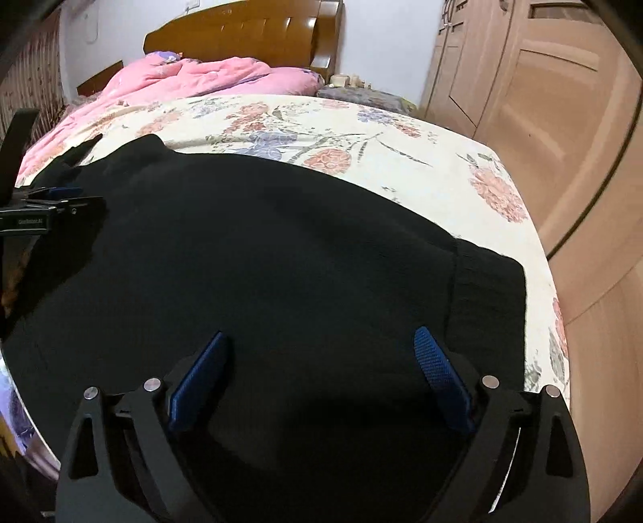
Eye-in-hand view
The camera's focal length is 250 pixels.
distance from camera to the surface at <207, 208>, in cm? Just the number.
16.0
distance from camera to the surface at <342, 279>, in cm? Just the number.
13.4
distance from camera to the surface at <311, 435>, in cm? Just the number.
8.7
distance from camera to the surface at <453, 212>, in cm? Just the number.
21.3
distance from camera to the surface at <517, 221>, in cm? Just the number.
22.7
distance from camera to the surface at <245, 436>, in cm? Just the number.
8.5
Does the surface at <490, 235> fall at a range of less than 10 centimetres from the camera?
no
